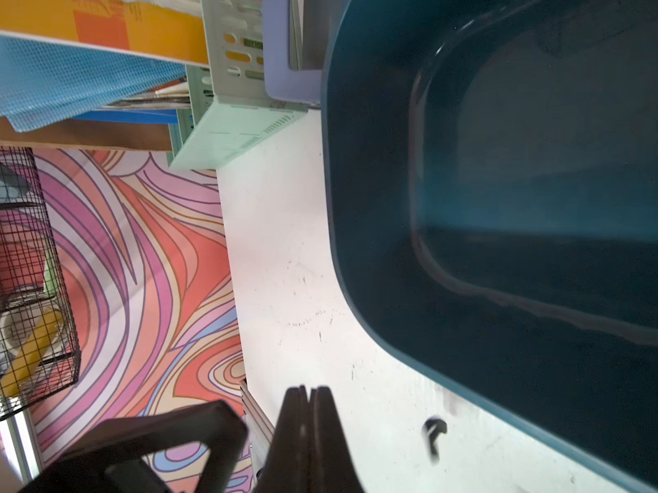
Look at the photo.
The distance from the camera to the point at (512, 206) is 147 mm.
Looking through the camera, the point at (109, 169) is about 494 mm away.
A straight line from the point at (109, 169) to the point at (174, 79) would be 318 mm long.
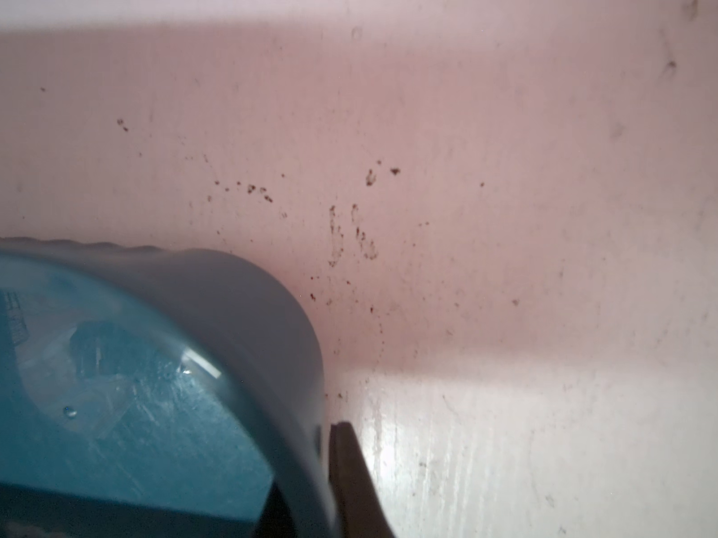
The distance from the camera to the point at (666, 63) is 109 mm.
Looking through the camera, the point at (114, 473) is about 127 mm away.
A straight line from the point at (668, 357) to the point at (666, 63) would be 91 mm long.
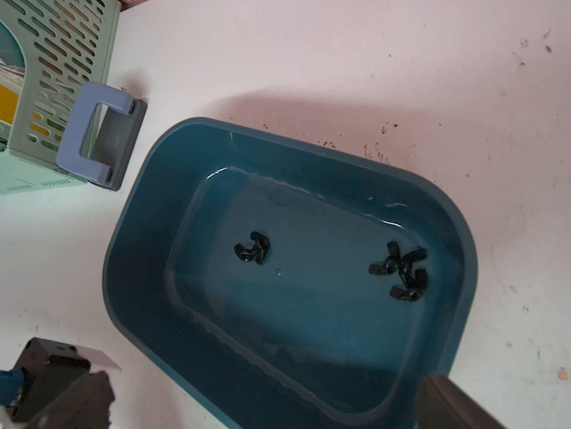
The distance from the camera to the point at (358, 262) is 244 mm.
Looking through the camera, the point at (94, 164) is about 348 mm away.
A straight line from the point at (94, 164) to the point at (496, 349) would be 399 mm long.
